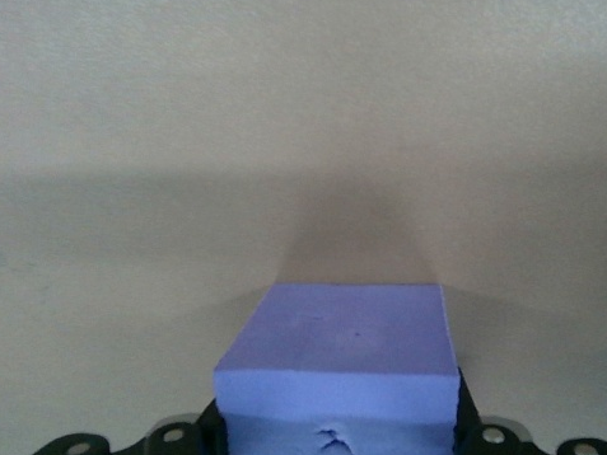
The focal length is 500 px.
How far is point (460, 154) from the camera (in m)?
0.16
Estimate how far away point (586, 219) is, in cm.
16.4
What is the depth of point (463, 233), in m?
0.17
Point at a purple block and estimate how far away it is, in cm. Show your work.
Pixel: (337, 383)
Edge pixels: (218, 402), (456, 402)
Size in the image = 456 - 218 = 238 px
Physical size ≈ 5.6 cm
Depth = focal length * physical size / size in the image = 500 * 5.6 / 238 = 11.8 cm
